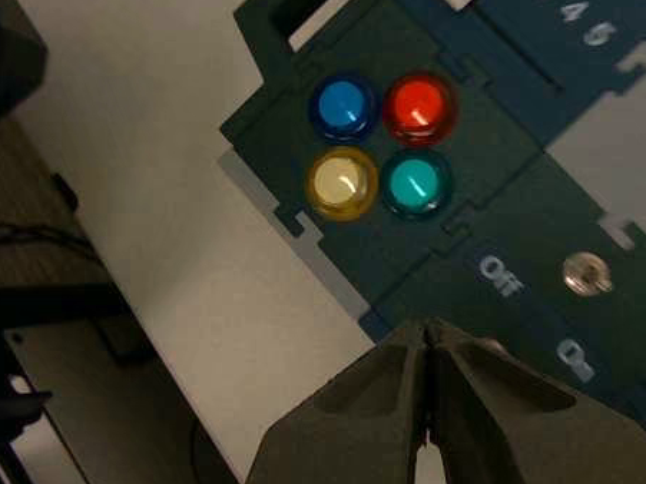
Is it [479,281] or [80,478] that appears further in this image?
[80,478]

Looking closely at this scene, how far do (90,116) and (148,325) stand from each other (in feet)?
0.462

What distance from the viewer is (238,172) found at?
28.4 cm

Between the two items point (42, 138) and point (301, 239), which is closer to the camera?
point (301, 239)

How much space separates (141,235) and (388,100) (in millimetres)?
203

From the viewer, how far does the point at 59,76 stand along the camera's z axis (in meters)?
0.419

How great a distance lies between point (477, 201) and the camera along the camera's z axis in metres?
0.253

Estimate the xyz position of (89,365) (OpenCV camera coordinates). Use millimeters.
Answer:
(-204, 110, 568)

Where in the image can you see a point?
(427, 327)

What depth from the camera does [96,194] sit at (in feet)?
1.333

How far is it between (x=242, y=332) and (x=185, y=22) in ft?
0.650

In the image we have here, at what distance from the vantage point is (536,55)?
0.814ft

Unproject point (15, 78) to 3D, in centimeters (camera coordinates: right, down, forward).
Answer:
(-14.5, -7.9, 30.6)

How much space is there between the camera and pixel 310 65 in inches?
10.85

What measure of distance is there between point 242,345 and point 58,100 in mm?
204

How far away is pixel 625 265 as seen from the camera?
23.6 centimetres

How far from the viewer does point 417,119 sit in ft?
0.829

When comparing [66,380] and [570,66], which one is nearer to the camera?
[570,66]
